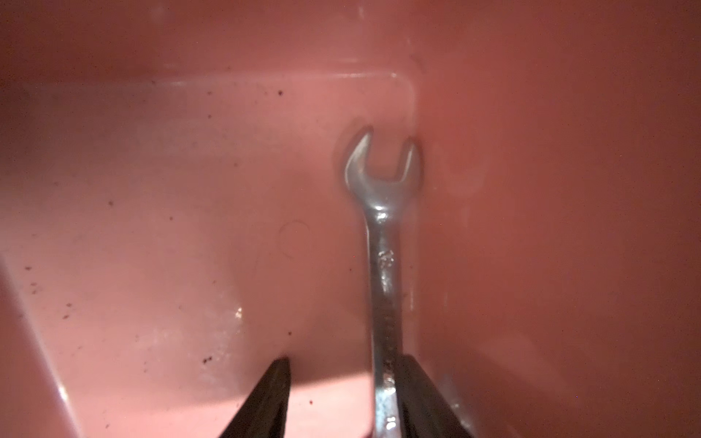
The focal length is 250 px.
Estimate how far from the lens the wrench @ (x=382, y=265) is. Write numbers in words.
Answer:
four inches
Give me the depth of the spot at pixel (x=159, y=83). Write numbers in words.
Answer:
three inches
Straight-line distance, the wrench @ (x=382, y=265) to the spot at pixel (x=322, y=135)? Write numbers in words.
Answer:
two inches
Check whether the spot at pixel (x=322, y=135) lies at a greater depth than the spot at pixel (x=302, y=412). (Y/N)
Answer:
N
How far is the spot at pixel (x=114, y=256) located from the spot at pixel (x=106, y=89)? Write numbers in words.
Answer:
two inches
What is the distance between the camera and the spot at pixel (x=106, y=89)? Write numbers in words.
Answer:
three inches
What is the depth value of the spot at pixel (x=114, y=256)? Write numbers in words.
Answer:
three inches
